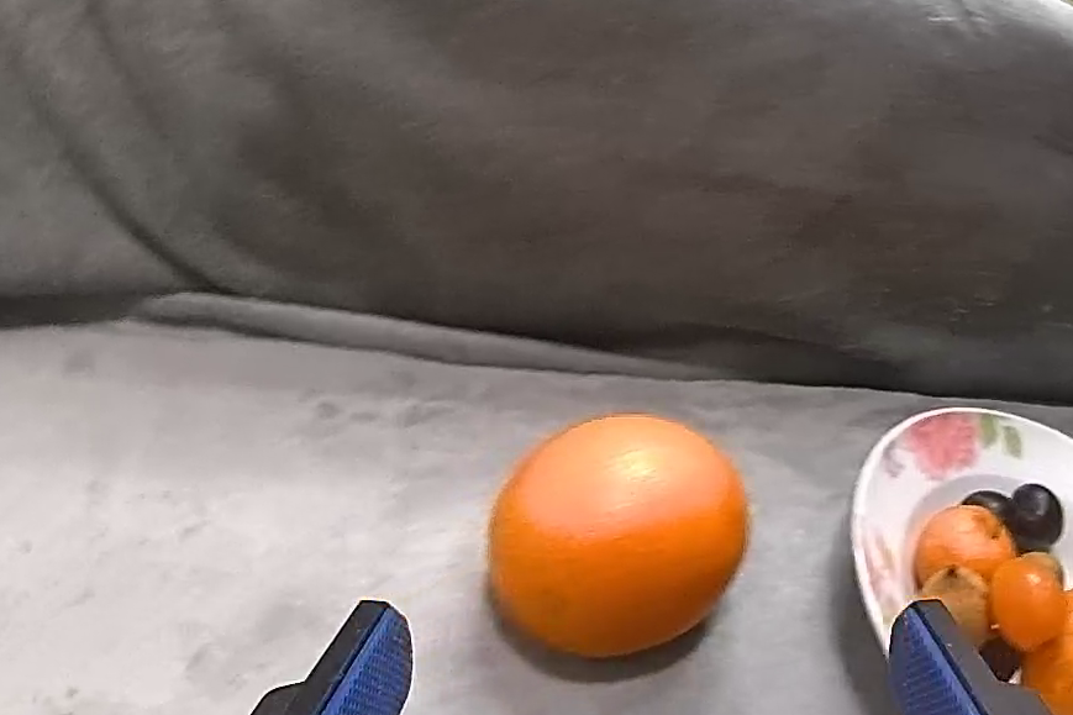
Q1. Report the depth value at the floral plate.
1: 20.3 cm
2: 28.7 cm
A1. 2

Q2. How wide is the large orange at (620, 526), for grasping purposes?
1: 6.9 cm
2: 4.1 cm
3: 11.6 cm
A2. 1

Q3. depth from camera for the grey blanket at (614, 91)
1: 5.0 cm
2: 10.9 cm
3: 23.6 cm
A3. 3

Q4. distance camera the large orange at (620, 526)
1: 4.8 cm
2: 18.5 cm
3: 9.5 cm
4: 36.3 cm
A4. 2

